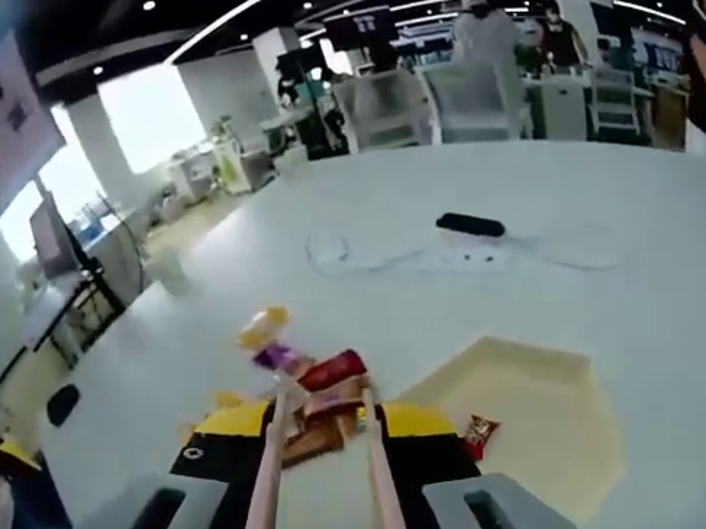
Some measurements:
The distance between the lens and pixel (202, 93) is 4.40 meters.
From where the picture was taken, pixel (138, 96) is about 3.46 meters away.
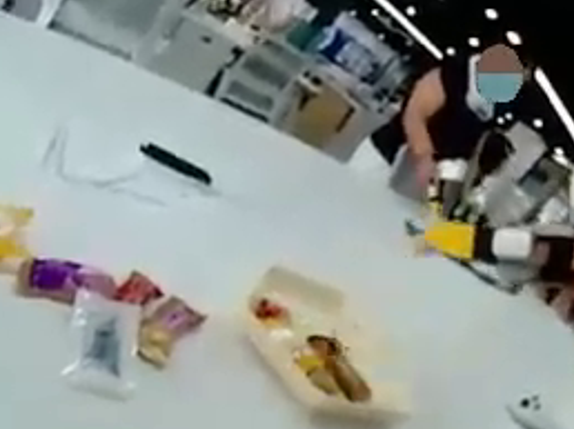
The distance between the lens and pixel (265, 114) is 3.40 meters.
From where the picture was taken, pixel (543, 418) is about 0.61 meters away.
